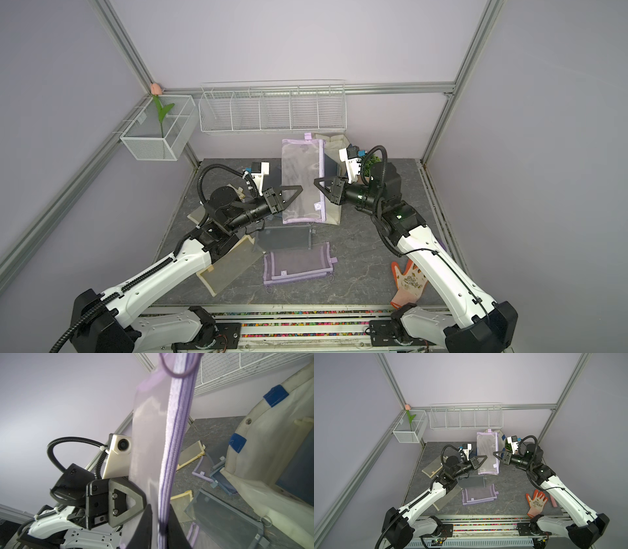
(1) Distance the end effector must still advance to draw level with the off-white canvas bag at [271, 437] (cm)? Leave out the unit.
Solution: 21.7
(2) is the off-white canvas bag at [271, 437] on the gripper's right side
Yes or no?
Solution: yes
